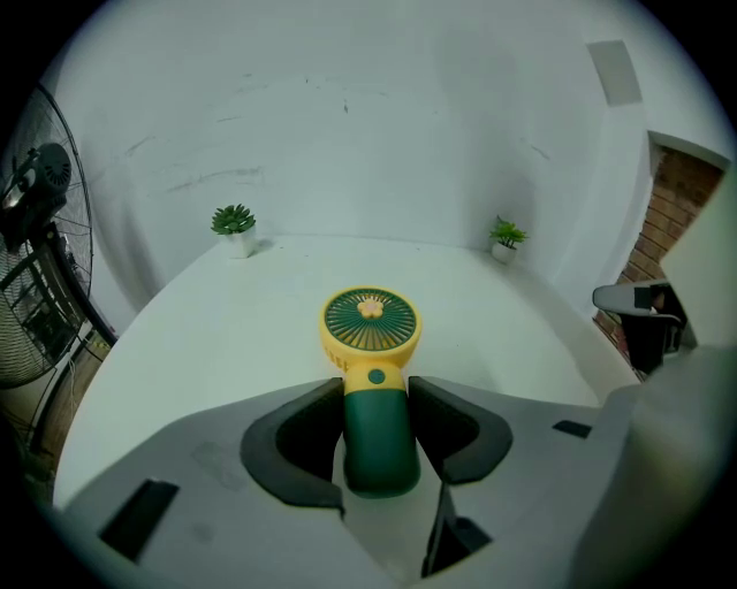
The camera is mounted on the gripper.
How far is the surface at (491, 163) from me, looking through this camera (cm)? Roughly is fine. Approximately 28 cm.
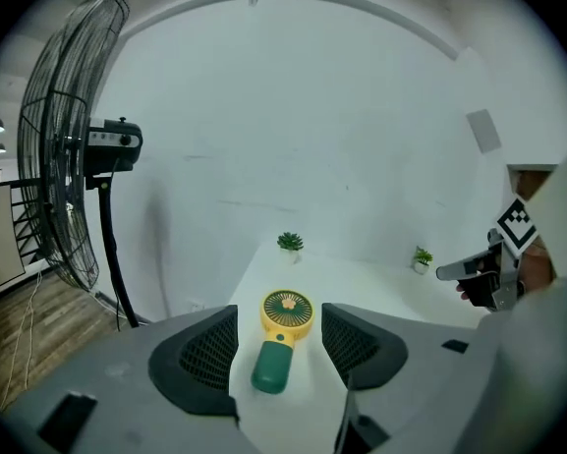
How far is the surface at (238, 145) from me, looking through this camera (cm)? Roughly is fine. Approximately 47 cm.
